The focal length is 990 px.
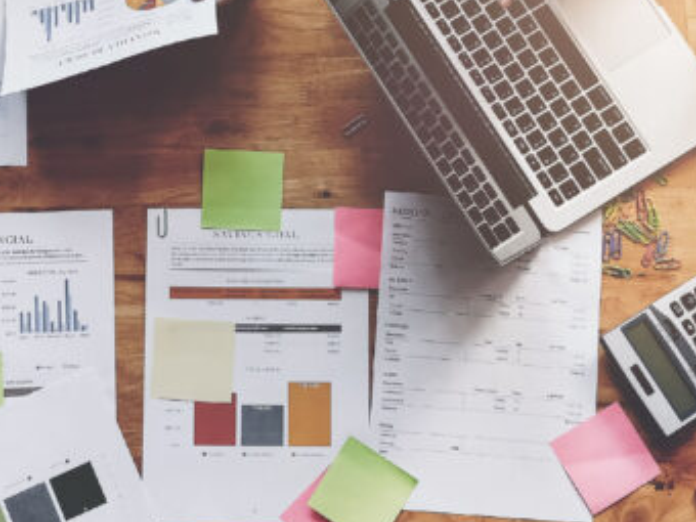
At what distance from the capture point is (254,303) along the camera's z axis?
1177mm

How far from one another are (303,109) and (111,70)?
237 mm

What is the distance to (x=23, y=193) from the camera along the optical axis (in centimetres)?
115

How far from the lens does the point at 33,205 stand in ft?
3.78

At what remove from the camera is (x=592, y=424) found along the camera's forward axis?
1202 mm

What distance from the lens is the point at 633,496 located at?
3.95 feet

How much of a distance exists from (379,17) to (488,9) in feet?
0.43

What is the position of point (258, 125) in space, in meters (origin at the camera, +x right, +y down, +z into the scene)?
(-0.11, -0.16, 1.18)

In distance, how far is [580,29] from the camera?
1.16 metres

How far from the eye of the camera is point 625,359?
1192mm

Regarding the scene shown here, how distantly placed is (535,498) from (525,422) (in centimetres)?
9

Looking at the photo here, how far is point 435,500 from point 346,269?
0.29 meters

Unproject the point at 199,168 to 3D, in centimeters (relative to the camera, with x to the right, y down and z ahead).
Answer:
(-18, -11, 117)

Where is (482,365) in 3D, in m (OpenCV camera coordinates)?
(0.16, 0.12, 1.20)

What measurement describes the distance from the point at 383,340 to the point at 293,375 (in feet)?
0.38

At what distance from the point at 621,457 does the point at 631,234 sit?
0.26m

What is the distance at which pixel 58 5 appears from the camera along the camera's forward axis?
113 cm

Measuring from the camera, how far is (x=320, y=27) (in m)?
1.19
